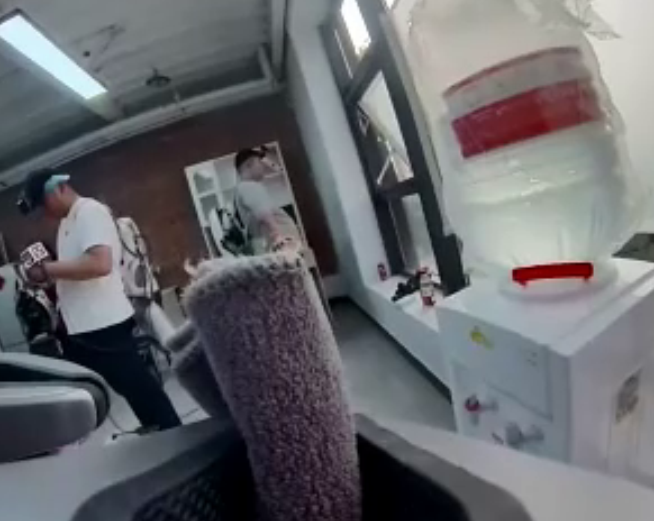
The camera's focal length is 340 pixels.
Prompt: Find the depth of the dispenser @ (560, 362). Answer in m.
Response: The z-distance from the camera to the dispenser @ (560, 362) is 0.34 meters.

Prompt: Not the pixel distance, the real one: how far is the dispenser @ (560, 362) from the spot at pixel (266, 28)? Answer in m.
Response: distance from the dispenser @ (560, 362) to the spot at pixel (266, 28) is roughly 3.59 meters

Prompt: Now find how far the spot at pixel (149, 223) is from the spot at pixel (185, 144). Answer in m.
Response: The 3D distance between the spot at pixel (185, 144) and the spot at pixel (149, 223) comes to 0.97 meters.

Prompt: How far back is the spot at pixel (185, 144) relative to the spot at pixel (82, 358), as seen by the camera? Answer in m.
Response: Subtracting the depth of the spot at pixel (82, 358) from that of the spot at pixel (185, 144) gives 2.02 meters.

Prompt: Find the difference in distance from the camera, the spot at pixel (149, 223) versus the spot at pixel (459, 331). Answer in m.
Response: Behind the spot at pixel (459, 331), at a greater camera distance, sits the spot at pixel (149, 223), by 2.93 meters.

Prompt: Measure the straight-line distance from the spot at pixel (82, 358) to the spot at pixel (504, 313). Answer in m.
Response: The segment joining the spot at pixel (82, 358) and the spot at pixel (504, 313) has a length of 1.81 meters.

